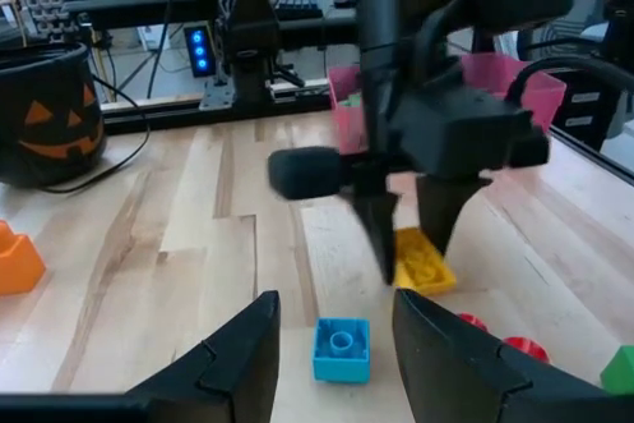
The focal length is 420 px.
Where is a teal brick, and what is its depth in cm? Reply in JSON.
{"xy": [339, 350], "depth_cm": 23.3}
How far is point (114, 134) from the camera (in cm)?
61.6
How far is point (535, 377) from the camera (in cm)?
6.2
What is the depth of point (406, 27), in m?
0.237
